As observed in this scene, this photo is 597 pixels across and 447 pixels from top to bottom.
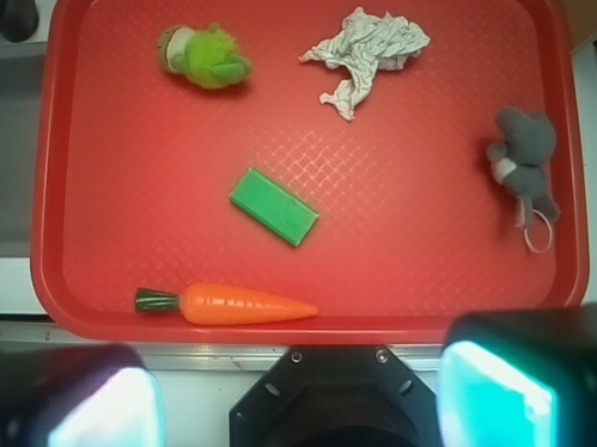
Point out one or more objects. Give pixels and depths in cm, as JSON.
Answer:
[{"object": "grey-and-white plush mouse", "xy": [523, 164], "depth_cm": 26.9}, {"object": "toy carrot", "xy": [231, 304], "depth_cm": 27.5}, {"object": "white paper", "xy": [365, 51], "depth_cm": 28.5}, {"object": "green plush", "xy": [206, 56], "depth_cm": 27.4}, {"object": "red tray", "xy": [68, 120], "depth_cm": 30.3}, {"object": "green block", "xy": [275, 206], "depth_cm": 28.4}]

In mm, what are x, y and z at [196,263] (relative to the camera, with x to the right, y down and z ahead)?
(-75, 30, 291)

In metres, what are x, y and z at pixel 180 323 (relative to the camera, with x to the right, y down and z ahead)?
(-0.085, 0.071, 0.280)

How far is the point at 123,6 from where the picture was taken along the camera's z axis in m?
0.315

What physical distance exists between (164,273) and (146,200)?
0.057m

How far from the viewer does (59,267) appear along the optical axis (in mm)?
291

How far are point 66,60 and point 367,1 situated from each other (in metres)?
0.245

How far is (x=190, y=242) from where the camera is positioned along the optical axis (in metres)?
0.293

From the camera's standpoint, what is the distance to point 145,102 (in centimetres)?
30.5

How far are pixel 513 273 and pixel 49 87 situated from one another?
15.05 inches

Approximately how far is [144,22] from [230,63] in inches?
4.00

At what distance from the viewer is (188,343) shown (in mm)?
288

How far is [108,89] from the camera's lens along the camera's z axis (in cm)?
30.7

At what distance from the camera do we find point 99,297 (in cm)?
29.0

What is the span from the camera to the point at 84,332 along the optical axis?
28.0 centimetres
